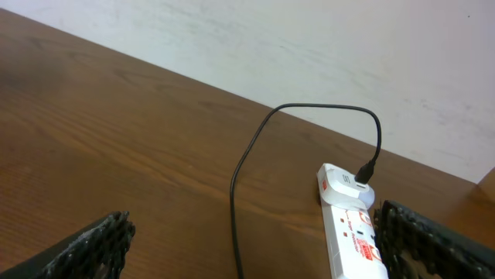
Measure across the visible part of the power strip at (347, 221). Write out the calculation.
Actual span: about 6.2 cm
Edge pixels: (324, 225), (370, 219)
Span in the image = sqrt((370 - 324)^2 + (225 - 219)^2) = 46 px
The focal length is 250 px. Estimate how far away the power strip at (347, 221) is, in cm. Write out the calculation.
Distance from the camera = focal length * actual span / span in the image = 250 * 6.2 / 46 = 33.7 cm
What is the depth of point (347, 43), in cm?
52.7
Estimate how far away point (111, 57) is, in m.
0.572
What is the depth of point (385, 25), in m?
0.499
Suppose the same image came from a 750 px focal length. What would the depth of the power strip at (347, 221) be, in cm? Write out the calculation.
Distance from the camera = focal length * actual span / span in the image = 750 * 6.2 / 46 = 101.1 cm
